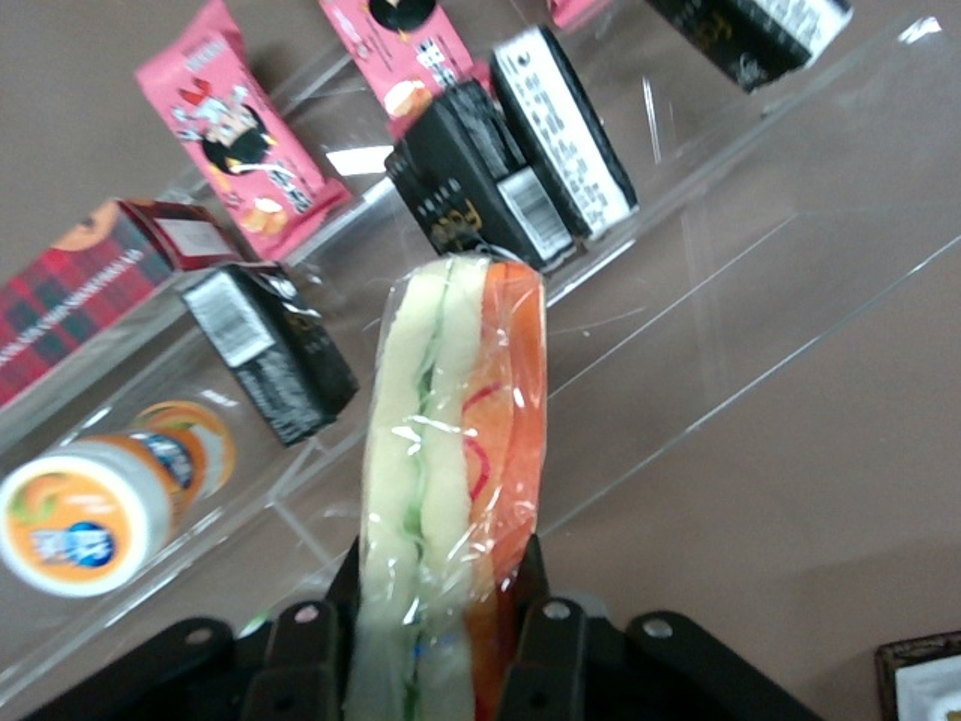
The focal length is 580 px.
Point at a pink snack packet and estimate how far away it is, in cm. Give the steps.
Position in the image: (233, 128)
Endpoints: (195, 163), (275, 110)
Span in pixels = √((275 − 195)² + (163 − 110)²) = 96 px
Real span ≈ 4.8 cm
Distance from the camera = focal length × real span ÷ span in pixels = 580 × 4.8 ÷ 96 = 29.0 cm
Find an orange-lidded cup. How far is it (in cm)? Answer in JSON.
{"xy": [81, 518], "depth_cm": 20.4}
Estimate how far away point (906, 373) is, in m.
0.37
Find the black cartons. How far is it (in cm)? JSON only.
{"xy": [481, 187], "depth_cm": 21.1}
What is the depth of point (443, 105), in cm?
20.5
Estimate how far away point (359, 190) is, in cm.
34.4
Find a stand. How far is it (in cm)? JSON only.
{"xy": [721, 301], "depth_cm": 36.0}
